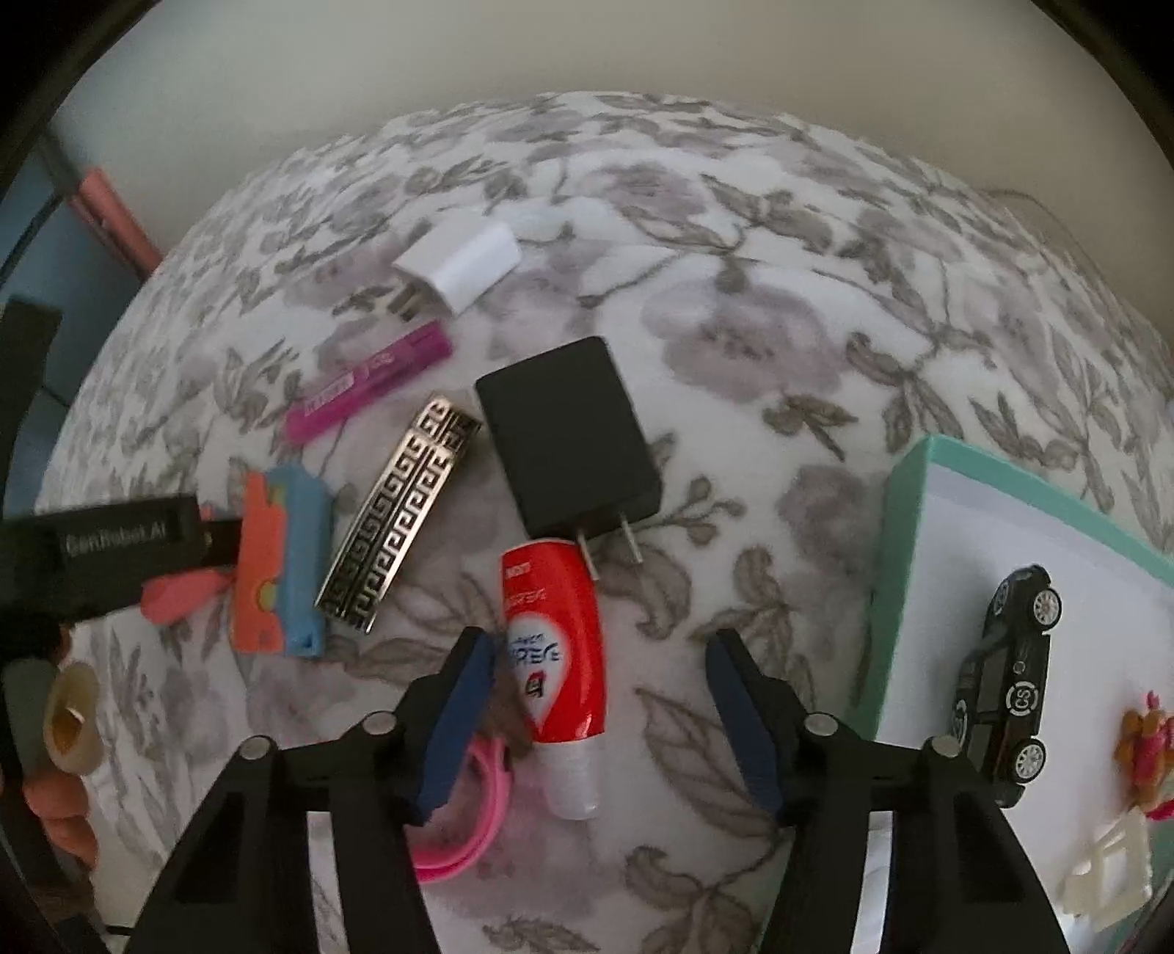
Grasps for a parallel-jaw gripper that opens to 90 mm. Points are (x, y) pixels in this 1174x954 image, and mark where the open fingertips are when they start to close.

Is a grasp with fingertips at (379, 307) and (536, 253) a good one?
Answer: Yes

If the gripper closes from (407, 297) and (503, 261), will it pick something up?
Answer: No

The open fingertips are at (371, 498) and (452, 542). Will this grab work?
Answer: Yes

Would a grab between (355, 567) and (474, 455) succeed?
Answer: No

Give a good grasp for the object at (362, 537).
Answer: [[346, 633], [468, 406]]

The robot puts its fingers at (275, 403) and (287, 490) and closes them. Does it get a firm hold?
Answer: No

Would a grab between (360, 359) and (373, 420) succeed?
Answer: Yes

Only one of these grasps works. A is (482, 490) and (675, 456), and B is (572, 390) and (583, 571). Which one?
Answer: A

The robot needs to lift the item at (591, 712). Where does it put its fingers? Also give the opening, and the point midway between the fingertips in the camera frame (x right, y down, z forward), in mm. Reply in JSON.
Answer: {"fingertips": [[479, 600], [638, 576]], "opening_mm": 47, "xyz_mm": [-11, 21, 128]}

